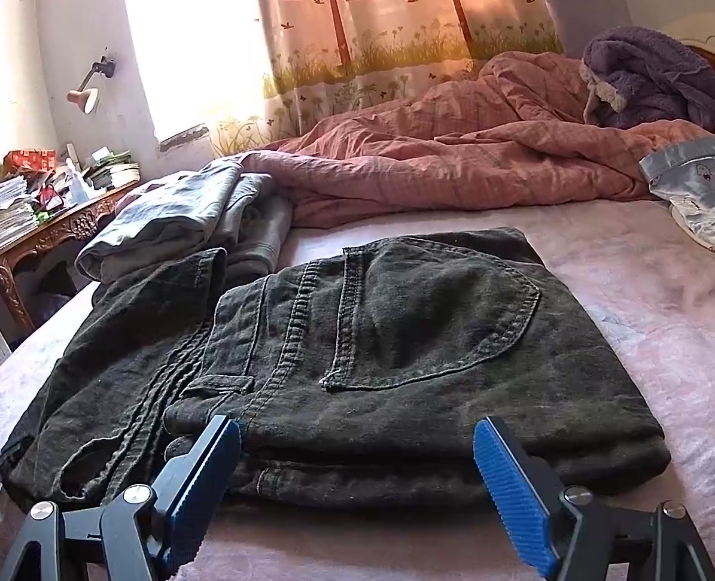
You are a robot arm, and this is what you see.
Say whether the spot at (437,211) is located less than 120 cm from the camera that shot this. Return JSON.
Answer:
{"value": true}
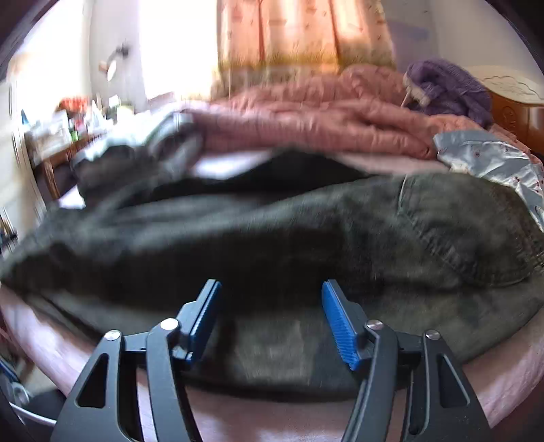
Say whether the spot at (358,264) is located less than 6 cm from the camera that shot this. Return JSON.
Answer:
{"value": false}
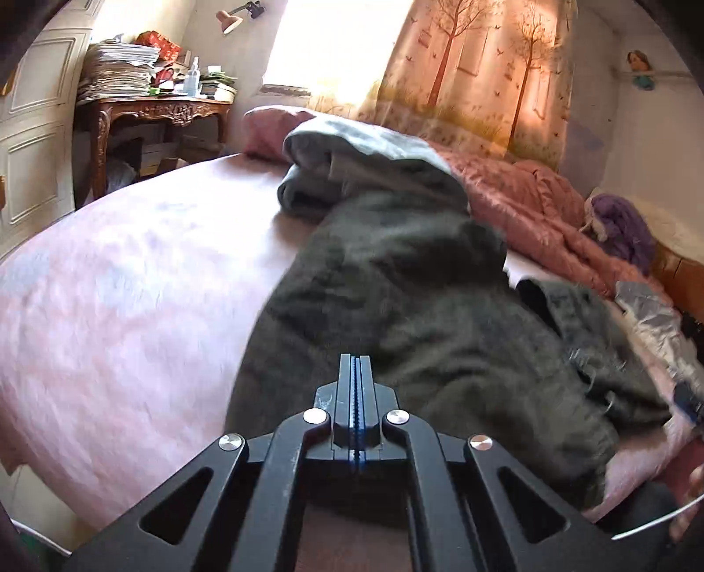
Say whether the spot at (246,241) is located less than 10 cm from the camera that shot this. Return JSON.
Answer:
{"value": false}
